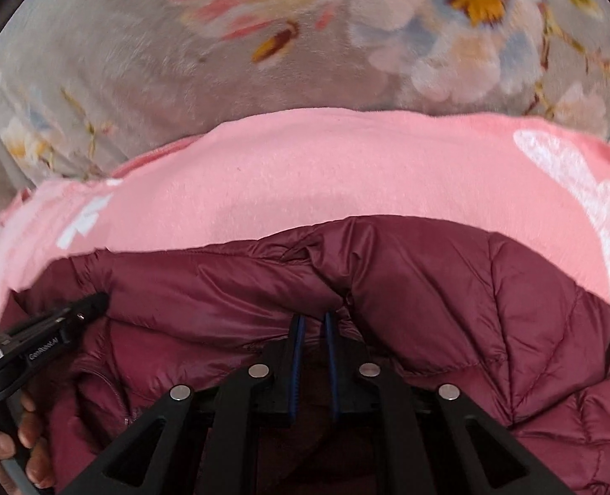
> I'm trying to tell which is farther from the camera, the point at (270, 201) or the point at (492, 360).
Of the point at (270, 201) and the point at (492, 360), the more distant from the viewpoint is the point at (270, 201).
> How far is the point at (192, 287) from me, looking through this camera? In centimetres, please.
Along the camera's viewing axis, the point at (192, 287) is 12 centimeters out.
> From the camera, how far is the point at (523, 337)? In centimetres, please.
The point at (523, 337) sits 7 centimeters from the camera.
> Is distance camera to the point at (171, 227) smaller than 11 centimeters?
no
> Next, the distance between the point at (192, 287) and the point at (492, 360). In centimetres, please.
distance from the point at (192, 287) to the point at (492, 360) is roughly 14 centimeters
